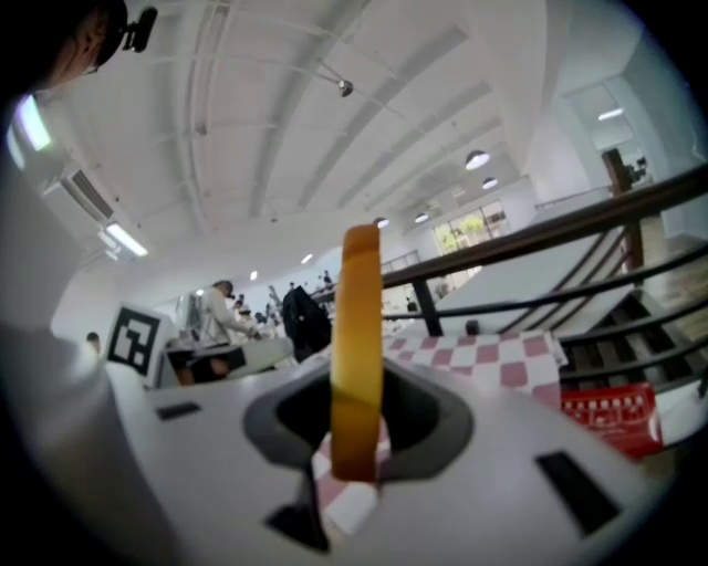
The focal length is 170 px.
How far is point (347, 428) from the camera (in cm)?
6.4
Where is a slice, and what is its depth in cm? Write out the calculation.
Position in the image: (360, 342)
Edges: (332, 353), (382, 353)
Apparent size = 382 - 332 = 50 px
Physical size ≈ 2.3 cm
Depth = focal length × physical size / apparent size = 170 × 2.3 / 50 = 7.8 cm
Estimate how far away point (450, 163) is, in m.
4.104
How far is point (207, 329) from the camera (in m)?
1.352
